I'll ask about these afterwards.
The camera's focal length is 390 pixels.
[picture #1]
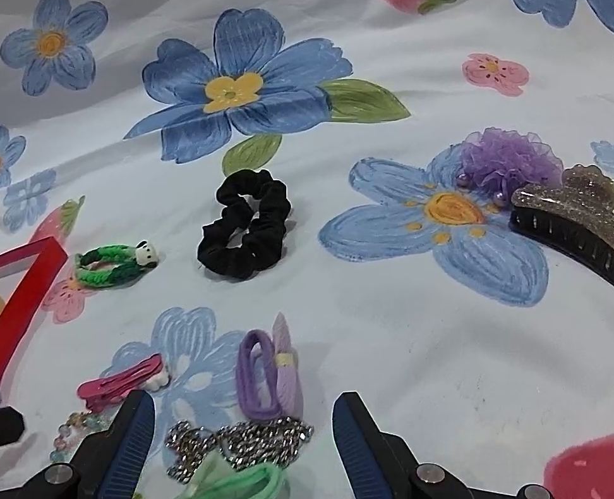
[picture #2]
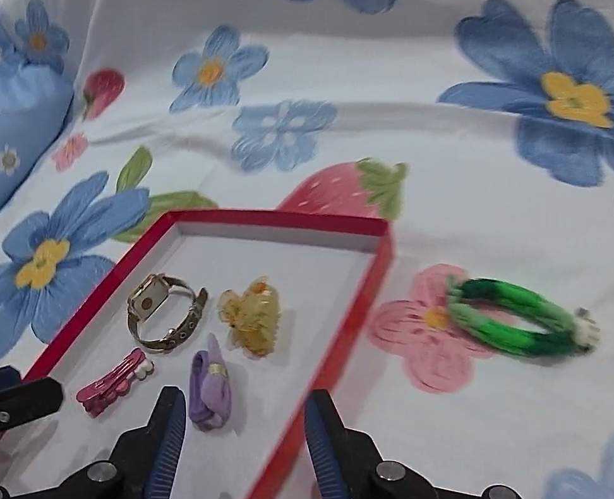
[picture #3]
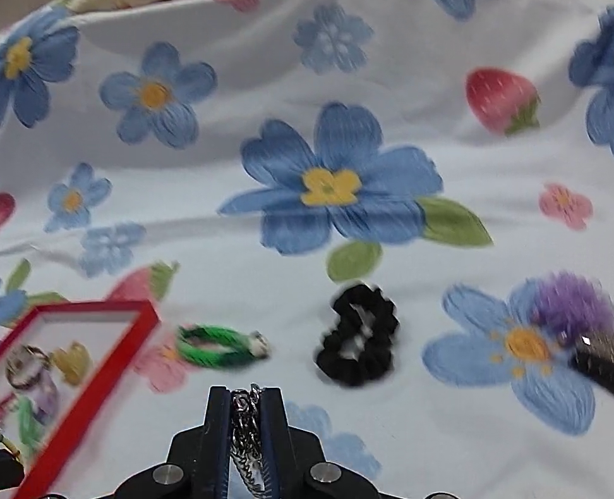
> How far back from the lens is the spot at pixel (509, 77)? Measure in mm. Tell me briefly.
461 mm, roughly.
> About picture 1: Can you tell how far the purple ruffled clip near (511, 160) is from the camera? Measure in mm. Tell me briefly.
Around 235 mm.
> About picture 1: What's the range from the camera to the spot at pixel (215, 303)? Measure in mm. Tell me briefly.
The depth is 233 mm.
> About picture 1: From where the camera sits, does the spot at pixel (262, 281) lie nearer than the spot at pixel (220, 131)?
Yes.
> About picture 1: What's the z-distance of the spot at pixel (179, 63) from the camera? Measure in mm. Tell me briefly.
The depth is 466 mm.
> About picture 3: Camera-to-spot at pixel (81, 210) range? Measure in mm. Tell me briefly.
Close to 560 mm.
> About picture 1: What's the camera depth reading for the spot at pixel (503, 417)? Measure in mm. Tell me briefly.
Looks like 145 mm.
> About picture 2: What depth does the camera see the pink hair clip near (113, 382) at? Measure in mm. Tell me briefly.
Approximately 223 mm.
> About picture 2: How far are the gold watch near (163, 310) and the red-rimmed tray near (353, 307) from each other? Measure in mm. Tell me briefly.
About 155 mm, straight-line.
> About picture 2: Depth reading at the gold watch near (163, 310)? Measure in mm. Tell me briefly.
Somewhere near 279 mm.
